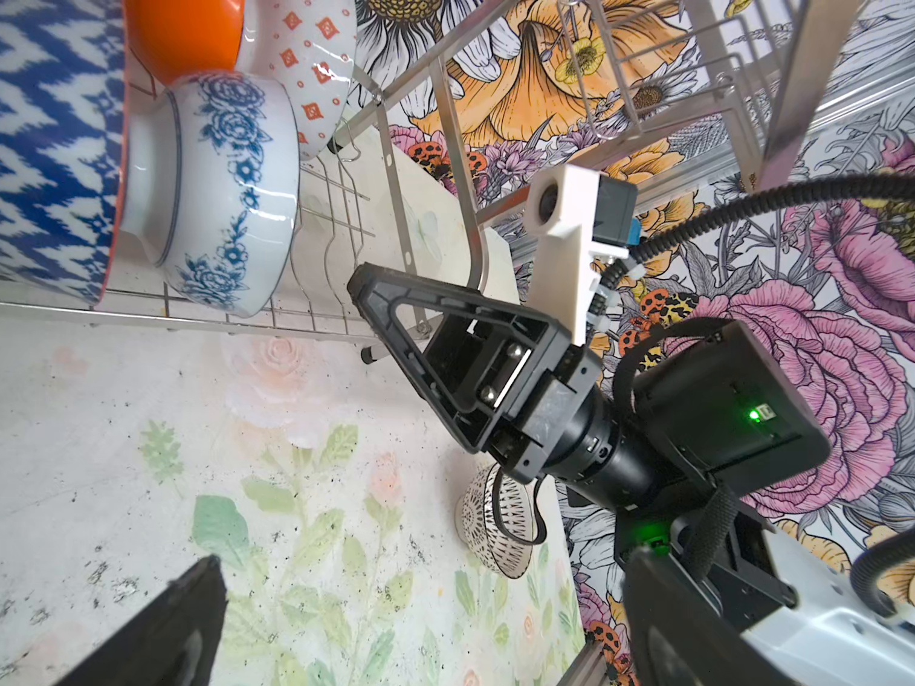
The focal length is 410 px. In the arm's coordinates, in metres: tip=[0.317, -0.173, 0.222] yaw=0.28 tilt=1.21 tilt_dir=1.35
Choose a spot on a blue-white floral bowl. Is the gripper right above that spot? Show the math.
Blue-white floral bowl: pixel (213, 157)
Where the gripper would land: (95, 588)
Error right in the picture ~ -0.048 m (measured in the arm's xy plane; from this camera angle, the point appears right of the landing spot)
Error up in the picture ~ 0.145 m
Picture right, in the arm's axes = (cos(yaw), sin(yaw)) = (cos(0.28), sin(0.28)) = (0.961, 0.276)
Picture up, in the arm's axes = (-sin(yaw), cos(yaw)) = (-0.276, 0.961)
Move = error right * picture right + error up * picture up = -0.048 * (0.961, 0.276) + 0.145 * (-0.276, 0.961) = (-0.086, 0.126) m
Goal = tip + move = (0.317, -0.173) + (-0.086, 0.126) = (0.231, -0.047) m
Distance to move = sqrt((-0.086)**2 + 0.126**2) = 0.153 m
Lined up (within 0.02 m)? 0.153 >= 0.02, so no
